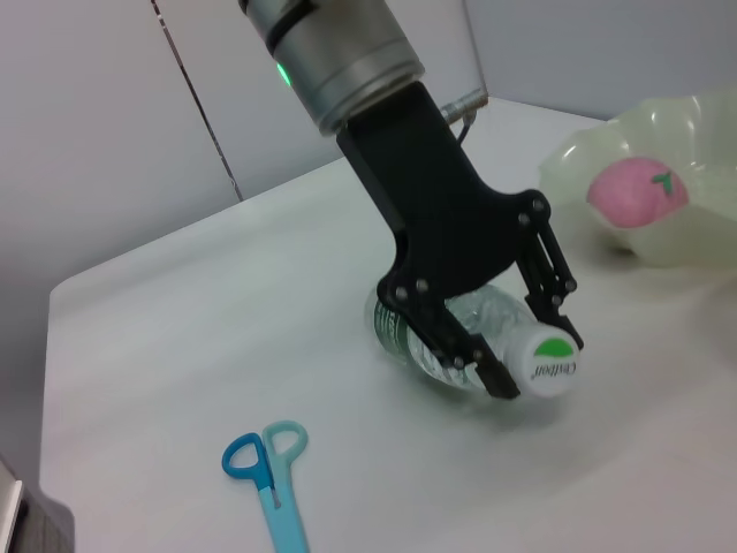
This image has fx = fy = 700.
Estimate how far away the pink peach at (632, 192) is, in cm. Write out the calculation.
Physical size ≈ 5.6 cm
Opposite edges: (599, 211), (673, 171)
Apparent size = √((673 − 599)² + (211 − 171)²) = 84 px
Distance = focal length × physical size ÷ apparent size = 700 × 5.6 ÷ 84 = 46.7 cm
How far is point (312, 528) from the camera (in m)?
0.375
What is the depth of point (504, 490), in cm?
35.7
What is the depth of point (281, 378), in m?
0.509
